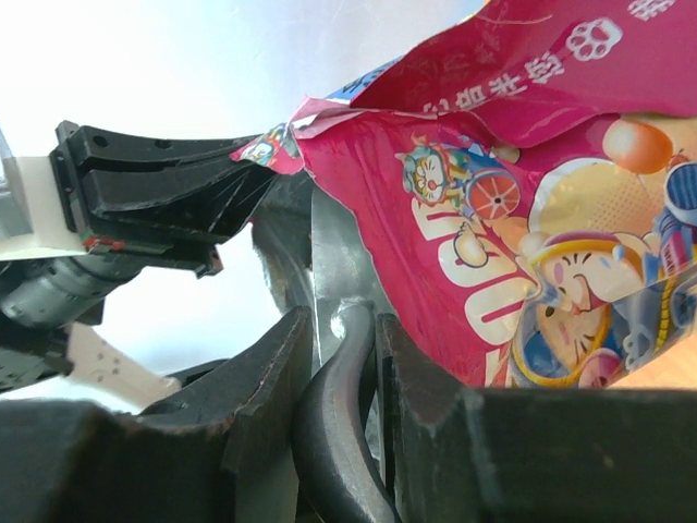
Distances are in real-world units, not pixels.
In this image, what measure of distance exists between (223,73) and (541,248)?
1.840ft

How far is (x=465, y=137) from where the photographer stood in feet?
0.578

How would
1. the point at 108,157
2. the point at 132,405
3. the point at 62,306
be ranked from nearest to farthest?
the point at 108,157 → the point at 62,306 → the point at 132,405

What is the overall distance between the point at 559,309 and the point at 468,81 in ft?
0.342

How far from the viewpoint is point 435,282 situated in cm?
16.3

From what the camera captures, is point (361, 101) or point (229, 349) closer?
point (361, 101)

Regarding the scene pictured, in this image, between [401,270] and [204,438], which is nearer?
[204,438]

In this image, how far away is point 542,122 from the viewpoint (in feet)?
0.600

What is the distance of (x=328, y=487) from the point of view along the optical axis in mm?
86

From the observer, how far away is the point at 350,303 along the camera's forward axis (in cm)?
16.2

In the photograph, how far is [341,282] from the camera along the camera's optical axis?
0.548 feet

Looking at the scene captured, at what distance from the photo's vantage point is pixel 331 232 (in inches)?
6.88

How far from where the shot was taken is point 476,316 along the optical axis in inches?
6.44

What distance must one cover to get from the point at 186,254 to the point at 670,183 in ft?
0.825

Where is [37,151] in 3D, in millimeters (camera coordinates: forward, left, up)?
(620, 408, 144)

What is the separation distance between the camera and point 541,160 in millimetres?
176

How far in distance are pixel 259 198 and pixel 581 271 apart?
194 mm

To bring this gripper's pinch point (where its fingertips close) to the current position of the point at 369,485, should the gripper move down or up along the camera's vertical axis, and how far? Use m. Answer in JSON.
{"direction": "down", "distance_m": 0.023}

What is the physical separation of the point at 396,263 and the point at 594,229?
7.8 cm

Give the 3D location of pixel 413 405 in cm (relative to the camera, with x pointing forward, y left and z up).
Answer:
(7.1, -1.0, -2.2)

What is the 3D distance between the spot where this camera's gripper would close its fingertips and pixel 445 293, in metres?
0.038

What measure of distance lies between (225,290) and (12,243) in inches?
24.07

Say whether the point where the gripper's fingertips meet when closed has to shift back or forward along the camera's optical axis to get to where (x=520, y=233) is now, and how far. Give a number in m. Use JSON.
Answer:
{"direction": "forward", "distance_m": 0.025}

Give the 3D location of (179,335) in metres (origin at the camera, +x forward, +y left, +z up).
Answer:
(0.850, 0.304, -0.132)

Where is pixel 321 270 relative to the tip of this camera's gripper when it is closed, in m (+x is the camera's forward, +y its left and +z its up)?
(0.019, 0.008, 0.014)

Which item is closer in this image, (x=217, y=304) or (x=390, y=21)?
(x=390, y=21)

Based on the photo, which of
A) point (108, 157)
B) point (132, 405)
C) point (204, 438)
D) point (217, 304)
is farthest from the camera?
point (217, 304)
